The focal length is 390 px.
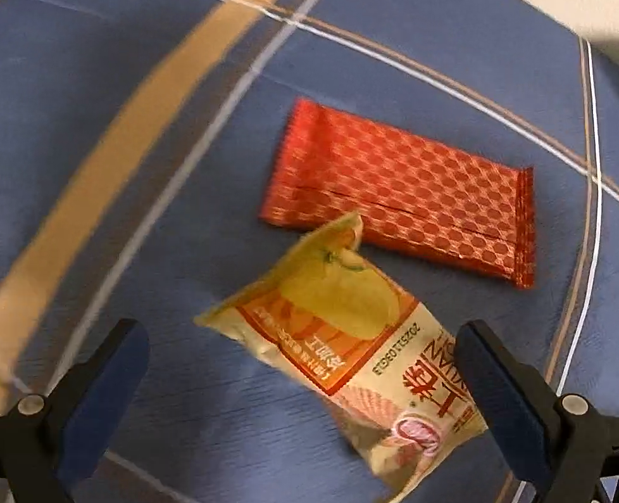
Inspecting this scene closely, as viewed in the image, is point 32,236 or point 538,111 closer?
point 32,236

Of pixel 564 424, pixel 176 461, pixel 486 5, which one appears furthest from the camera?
pixel 486 5

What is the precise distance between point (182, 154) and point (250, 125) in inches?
1.31

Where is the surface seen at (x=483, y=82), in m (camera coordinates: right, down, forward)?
(0.101, -0.095, 0.193)

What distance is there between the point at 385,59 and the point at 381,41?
0.015 m

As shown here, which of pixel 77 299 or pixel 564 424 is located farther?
pixel 77 299

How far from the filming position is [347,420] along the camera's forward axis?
10.8 centimetres

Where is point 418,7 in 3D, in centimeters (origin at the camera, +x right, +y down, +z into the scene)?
(7.2, -15.4, 20.7)

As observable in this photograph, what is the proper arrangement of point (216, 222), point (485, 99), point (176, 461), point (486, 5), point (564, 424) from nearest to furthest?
1. point (564, 424)
2. point (176, 461)
3. point (216, 222)
4. point (485, 99)
5. point (486, 5)

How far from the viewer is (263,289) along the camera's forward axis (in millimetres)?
120

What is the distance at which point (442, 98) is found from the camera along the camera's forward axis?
185 mm

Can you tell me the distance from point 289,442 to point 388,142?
0.424ft

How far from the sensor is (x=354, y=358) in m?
0.110

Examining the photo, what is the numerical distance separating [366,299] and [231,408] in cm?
6.6

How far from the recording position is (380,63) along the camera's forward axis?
186mm

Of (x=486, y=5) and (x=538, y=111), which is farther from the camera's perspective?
(x=486, y=5)

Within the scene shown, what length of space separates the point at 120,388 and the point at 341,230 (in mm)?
84

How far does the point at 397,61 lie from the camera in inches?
7.43

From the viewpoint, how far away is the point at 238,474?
0.418ft

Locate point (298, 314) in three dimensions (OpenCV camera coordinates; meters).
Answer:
(-0.003, 0.019, 0.114)

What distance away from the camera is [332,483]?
0.131 meters

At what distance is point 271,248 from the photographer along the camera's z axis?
6.01 inches

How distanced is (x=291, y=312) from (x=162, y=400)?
6.5 centimetres
